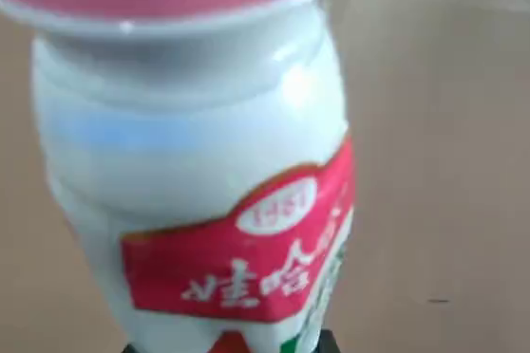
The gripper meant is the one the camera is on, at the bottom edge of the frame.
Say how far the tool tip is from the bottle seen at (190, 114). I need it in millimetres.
Around 123 millimetres
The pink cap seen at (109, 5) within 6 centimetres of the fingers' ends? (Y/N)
N
